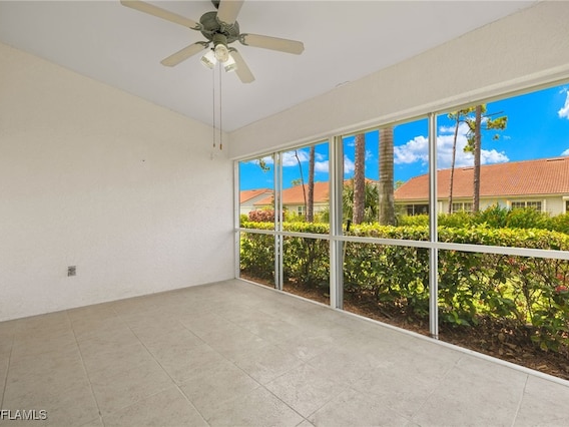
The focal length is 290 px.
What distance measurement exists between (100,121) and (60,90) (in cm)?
50

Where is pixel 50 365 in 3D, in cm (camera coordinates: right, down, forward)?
(-186, 121, 241)

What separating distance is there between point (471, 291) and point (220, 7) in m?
2.95

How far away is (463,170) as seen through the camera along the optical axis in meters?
2.53

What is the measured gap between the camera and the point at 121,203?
163 inches

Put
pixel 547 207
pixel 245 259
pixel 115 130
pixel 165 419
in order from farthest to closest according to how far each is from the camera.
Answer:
pixel 245 259 > pixel 115 130 > pixel 547 207 > pixel 165 419

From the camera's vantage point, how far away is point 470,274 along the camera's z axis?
2573 mm

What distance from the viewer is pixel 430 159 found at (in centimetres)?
270

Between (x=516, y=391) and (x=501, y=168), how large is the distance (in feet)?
5.40

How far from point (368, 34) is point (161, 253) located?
3.90 metres

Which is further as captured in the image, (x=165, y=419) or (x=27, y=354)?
(x=27, y=354)

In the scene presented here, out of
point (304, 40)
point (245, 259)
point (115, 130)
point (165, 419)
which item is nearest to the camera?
point (165, 419)

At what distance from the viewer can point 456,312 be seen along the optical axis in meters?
2.64

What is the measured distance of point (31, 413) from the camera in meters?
1.86

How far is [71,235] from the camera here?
3791 millimetres

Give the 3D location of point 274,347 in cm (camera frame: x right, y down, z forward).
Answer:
(-8, 119, 260)

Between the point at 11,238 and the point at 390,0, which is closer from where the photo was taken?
the point at 390,0

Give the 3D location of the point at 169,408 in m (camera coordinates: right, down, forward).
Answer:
(-0.71, 1.22, 1.85)

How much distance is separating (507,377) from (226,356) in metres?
2.14

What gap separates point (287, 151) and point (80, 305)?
3.40 meters

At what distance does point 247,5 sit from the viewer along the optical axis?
87.6 inches

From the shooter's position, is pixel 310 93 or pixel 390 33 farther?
pixel 310 93

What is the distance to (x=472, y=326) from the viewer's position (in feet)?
8.54
